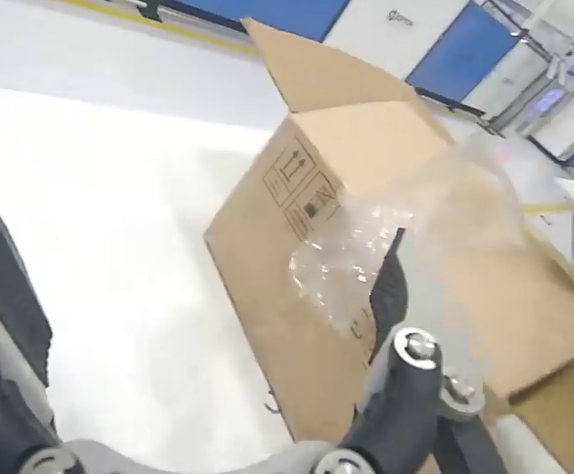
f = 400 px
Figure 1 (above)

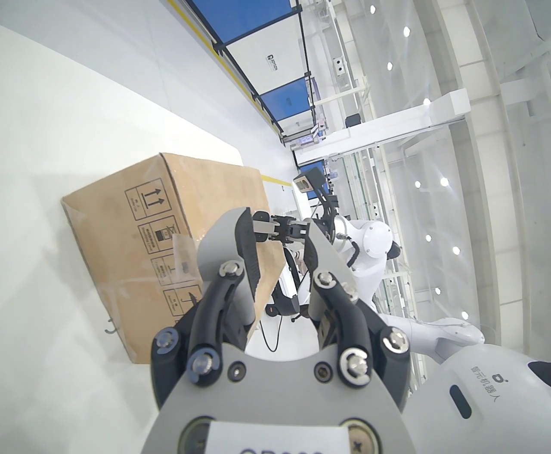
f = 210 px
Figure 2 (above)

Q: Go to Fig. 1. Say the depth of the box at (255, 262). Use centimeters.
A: 33.2
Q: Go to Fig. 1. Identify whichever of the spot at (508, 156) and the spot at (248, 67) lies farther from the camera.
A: spot at (508, 156)
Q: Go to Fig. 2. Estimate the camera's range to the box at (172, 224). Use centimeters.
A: 19.2
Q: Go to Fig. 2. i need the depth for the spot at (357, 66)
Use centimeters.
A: 479.1
